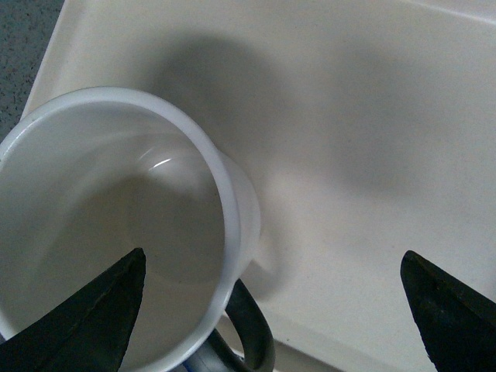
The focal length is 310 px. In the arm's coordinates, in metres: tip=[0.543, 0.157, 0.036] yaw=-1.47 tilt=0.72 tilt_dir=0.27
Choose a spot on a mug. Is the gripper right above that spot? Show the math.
Mug: at (81, 197)
Going straight down, the gripper lands at: (280, 254)
Offset right in the image ≈ -0.084 m
Offset up in the image ≈ 0.024 m
Image right, in the arm's axes = (cos(yaw), sin(yaw)) = (cos(-1.47), sin(-1.47)) = (0.101, -0.995)
Image up, in the arm's axes = (-sin(yaw), cos(yaw)) = (0.995, 0.101)
Move = offset right * image right + offset up * image up = -0.084 * (0.101, -0.995) + 0.024 * (0.995, 0.101) = (0.015, 0.086) m
New position = tip + move = (0.543, 0.157) + (0.015, 0.086) = (0.558, 0.243) m
Length of the move = sqrt(0.015^2 + 0.086^2) = 0.087 m
Lined up (within 0.02 m)? 0.087 >= 0.02, so no
